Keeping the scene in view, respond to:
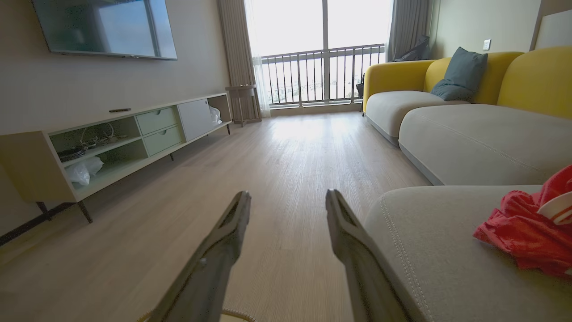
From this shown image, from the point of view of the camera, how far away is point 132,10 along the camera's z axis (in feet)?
5.207

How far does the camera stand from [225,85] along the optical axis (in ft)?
10.163

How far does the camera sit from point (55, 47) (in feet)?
3.697

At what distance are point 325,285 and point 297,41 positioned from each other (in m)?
3.333

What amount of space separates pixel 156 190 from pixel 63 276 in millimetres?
644

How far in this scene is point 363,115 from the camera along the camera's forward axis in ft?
9.316

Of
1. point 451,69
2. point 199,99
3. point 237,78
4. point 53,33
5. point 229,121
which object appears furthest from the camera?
point 237,78

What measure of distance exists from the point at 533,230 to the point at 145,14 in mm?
2386

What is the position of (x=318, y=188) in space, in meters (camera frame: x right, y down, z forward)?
(0.181, 0.155, 1.216)

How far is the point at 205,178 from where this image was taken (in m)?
1.485

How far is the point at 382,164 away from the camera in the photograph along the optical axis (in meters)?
1.414

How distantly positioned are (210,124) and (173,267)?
153.1cm

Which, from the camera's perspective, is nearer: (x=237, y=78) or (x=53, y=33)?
(x=53, y=33)

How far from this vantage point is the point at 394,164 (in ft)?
4.578

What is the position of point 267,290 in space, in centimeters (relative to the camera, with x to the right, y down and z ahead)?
(-5.6, 39.5, 66.5)

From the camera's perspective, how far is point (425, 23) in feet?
8.871

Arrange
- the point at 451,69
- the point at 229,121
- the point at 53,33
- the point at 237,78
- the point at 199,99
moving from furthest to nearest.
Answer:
the point at 237,78 > the point at 229,121 > the point at 199,99 > the point at 451,69 > the point at 53,33

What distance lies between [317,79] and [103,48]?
2.651 meters

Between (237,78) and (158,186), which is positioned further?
(237,78)

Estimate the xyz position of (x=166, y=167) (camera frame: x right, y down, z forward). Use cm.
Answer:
(-94.3, 5.9, 173.9)

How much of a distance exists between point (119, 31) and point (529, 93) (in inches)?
98.05

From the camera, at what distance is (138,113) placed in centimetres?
133.8

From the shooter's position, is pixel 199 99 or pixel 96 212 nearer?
pixel 96 212
